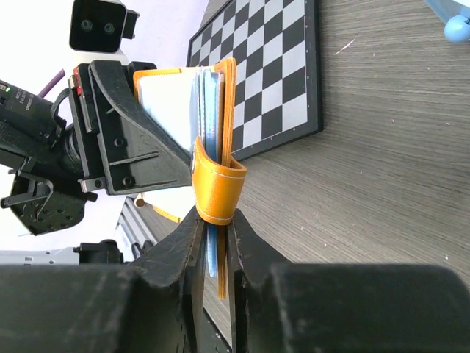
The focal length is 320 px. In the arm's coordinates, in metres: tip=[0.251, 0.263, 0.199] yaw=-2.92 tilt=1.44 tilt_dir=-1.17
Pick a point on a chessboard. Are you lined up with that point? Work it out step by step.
Chessboard: at (261, 31)
Where the gripper would land if it went straight down: (408, 262)
Error right in the picture ≈ -0.101 m
Error up in the picture ≈ 0.335 m
Picture right, in the arm's axes = (cos(yaw), sin(yaw)) = (cos(-2.92), sin(-2.92)) = (-0.976, -0.220)
Picture up, in the arm's axes = (-sin(yaw), cos(yaw)) = (0.220, -0.976)
Move = error right · picture right + error up · picture up = -0.101 · (-0.976, -0.220) + 0.335 · (0.220, -0.976) = (0.172, -0.305) m
Goal = tip + move = (0.251, 0.263) + (0.172, -0.305) = (0.423, -0.042) m
Length of the move = √(0.172² + (-0.305)²) = 0.350 m
Lined up (within 0.02 m)? 0.350 ≥ 0.02, so no
